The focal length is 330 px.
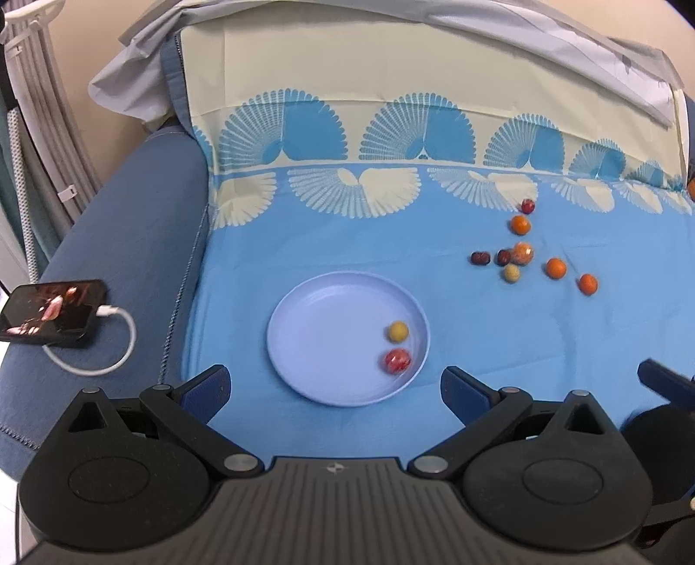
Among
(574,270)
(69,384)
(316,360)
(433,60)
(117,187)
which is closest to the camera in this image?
(69,384)

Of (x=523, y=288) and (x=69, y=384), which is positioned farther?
(x=523, y=288)

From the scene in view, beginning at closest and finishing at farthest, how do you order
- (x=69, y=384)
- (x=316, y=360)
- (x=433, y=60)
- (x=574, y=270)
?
(x=69, y=384)
(x=316, y=360)
(x=574, y=270)
(x=433, y=60)

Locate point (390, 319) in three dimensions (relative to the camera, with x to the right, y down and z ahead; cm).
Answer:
(6.9, 3.9, 42.1)

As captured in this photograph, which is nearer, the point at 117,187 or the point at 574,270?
the point at 117,187

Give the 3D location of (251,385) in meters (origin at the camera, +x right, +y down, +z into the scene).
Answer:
(-0.104, 0.114, 0.366)

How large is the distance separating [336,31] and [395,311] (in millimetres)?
538

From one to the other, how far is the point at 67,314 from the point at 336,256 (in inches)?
15.53

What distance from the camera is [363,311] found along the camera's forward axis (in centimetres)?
43.2

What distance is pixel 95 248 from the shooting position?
31.5cm

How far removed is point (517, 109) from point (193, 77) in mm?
723

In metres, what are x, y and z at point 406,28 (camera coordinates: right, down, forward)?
(0.136, -0.524, 0.480)

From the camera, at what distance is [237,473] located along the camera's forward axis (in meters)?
0.06

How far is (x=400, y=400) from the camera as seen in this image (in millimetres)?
351

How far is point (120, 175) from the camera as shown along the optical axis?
0.44 m

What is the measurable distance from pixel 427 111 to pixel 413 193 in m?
0.19

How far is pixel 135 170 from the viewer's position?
17.98 inches

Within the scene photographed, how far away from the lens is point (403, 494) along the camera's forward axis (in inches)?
2.00

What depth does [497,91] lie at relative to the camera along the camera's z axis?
0.57 m

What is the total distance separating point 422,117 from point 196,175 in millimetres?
474

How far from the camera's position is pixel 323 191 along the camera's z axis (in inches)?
24.55

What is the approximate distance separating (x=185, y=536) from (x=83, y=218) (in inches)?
19.52

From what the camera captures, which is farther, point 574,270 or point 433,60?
point 433,60
